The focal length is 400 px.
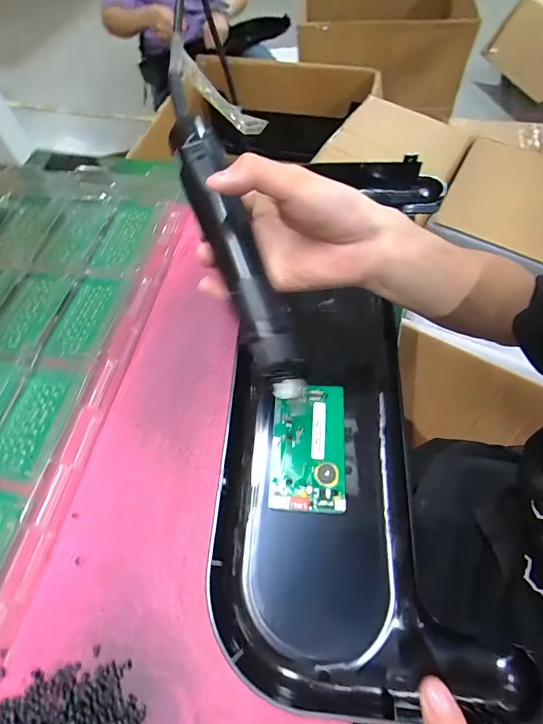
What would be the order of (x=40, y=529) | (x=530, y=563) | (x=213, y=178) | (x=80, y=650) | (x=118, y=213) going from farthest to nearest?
(x=118, y=213) → (x=530, y=563) → (x=40, y=529) → (x=80, y=650) → (x=213, y=178)

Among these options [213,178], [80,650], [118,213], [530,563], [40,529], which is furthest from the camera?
[118,213]

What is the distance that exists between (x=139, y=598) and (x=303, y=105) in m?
1.310

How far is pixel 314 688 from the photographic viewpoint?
9.81 inches

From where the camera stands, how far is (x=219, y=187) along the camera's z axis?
0.248m

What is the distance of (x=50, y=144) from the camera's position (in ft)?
6.382

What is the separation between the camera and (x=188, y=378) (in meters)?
0.379

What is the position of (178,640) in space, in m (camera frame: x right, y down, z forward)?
(-0.066, 0.198, 0.284)

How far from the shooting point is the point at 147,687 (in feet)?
0.891

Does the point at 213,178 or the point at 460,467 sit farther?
the point at 460,467

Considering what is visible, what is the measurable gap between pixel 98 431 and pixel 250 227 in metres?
0.221

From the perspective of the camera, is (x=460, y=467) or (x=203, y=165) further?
(x=460, y=467)

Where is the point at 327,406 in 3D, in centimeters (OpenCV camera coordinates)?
(4.9, 3.9, 35.2)

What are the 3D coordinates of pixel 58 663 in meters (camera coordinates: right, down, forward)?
(-0.149, 0.212, 0.281)

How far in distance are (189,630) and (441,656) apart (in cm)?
17.2

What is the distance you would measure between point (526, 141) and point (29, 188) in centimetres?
139.9

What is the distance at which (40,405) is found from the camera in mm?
371

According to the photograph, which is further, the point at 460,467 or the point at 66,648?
the point at 460,467

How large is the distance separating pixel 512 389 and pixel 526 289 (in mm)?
376

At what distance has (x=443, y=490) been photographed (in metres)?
0.479

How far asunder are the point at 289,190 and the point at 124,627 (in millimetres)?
322

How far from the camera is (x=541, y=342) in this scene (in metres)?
0.347

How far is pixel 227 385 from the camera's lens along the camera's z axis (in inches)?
14.60
